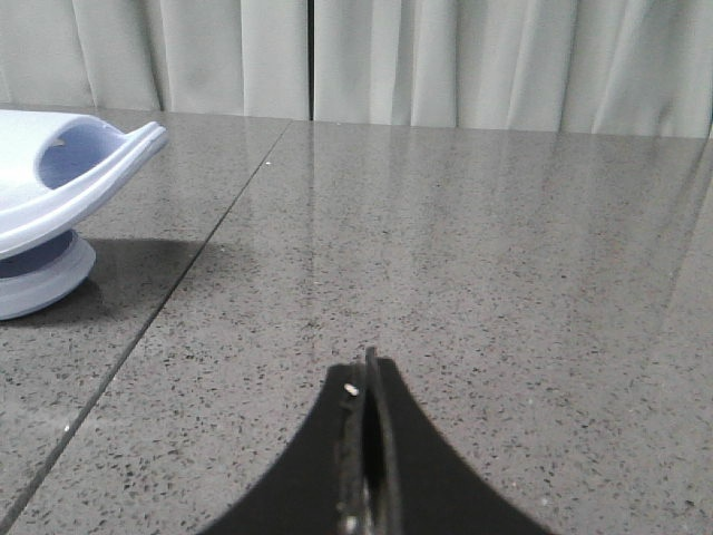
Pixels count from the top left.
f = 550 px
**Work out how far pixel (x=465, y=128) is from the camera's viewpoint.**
Approximately 72.1 centimeters.

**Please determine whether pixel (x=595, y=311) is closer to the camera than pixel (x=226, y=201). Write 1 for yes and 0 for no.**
1

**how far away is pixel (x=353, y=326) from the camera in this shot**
Pixel (x=353, y=326) sits about 29.1 centimeters away.

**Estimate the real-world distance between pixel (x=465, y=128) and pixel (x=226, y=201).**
38.9 centimeters or so.

